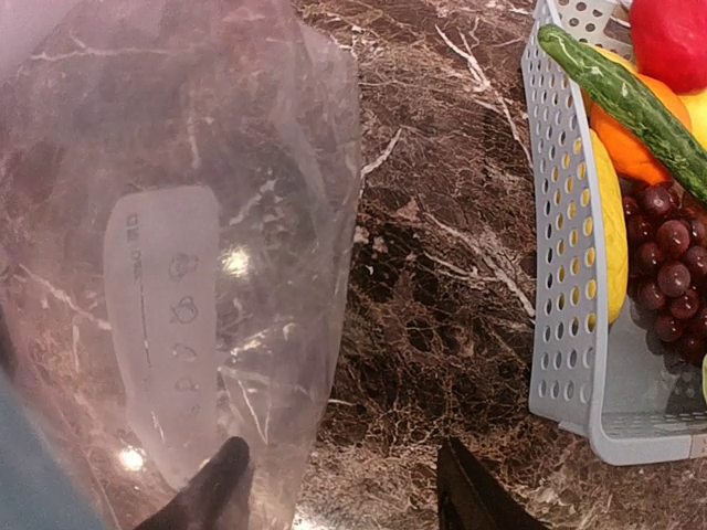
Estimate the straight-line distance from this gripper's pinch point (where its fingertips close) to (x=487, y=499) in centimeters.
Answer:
4.3

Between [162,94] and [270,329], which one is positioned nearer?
[270,329]

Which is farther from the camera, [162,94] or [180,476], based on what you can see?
[162,94]

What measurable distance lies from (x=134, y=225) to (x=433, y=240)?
0.200 metres

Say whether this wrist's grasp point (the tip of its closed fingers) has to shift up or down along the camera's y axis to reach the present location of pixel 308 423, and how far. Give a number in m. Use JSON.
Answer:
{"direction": "down", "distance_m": 0.036}

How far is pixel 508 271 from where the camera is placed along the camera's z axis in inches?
8.51

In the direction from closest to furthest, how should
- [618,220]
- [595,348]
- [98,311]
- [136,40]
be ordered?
1. [595,348]
2. [618,220]
3. [98,311]
4. [136,40]

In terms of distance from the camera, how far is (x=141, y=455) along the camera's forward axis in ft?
0.637

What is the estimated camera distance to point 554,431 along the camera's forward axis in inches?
7.44

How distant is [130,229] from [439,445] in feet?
0.793

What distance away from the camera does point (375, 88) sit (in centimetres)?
25.6

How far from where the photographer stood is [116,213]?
23.9 centimetres

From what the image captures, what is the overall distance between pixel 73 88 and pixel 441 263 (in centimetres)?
37.6

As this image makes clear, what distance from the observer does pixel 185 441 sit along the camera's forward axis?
19.6 centimetres

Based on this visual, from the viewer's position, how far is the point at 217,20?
0.290 metres

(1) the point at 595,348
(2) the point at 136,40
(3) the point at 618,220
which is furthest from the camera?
(2) the point at 136,40

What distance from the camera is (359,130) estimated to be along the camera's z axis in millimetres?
246

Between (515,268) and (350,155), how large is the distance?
128 millimetres

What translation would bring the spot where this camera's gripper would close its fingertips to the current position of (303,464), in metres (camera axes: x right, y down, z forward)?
(-0.023, 0.059, 0.098)

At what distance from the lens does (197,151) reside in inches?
9.79

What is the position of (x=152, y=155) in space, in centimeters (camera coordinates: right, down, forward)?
(-14.2, -8.3, 25.1)

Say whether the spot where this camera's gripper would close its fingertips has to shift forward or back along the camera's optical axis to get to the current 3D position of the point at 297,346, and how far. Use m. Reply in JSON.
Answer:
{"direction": "forward", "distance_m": 0.116}

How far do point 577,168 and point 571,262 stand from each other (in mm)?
47

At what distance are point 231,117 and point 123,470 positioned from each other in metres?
0.256

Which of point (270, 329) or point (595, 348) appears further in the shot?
point (270, 329)

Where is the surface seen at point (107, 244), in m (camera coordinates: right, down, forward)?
(-0.167, -0.015, 0.233)

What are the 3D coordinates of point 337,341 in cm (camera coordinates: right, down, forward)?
(-0.3, 4.3, 21.0)
